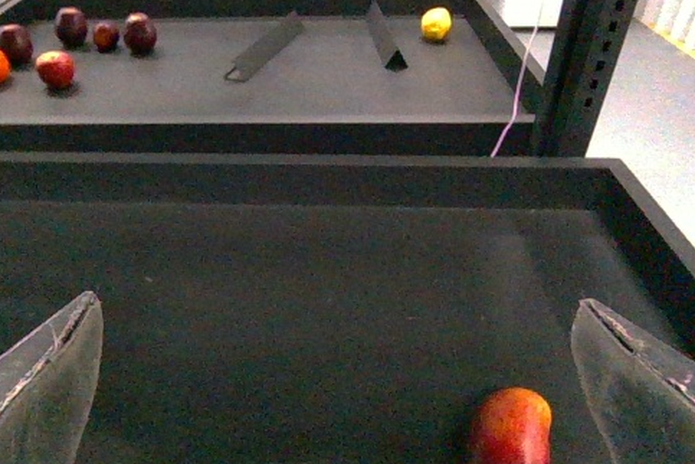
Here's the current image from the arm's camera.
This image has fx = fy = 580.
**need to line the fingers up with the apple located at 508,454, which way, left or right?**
Right.

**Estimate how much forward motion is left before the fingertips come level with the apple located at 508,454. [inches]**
Approx. 8in.

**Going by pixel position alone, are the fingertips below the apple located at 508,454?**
No.

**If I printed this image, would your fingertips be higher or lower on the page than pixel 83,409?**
Higher.

